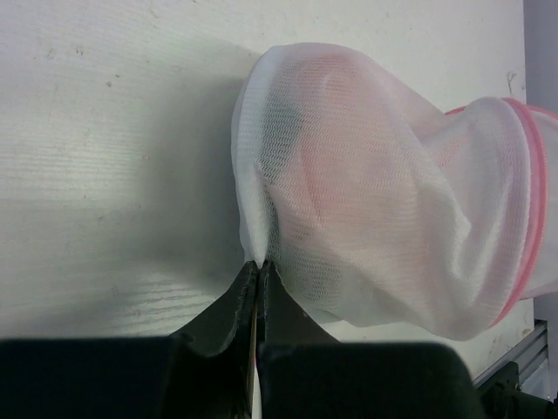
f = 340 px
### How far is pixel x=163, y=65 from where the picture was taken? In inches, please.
7.3 in

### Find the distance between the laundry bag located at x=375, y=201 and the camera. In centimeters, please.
13.0 cm

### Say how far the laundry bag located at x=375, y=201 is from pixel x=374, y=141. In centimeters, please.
2.3 cm

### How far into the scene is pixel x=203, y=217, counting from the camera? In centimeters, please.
19.7 cm

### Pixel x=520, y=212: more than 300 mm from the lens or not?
no

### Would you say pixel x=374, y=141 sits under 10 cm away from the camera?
no

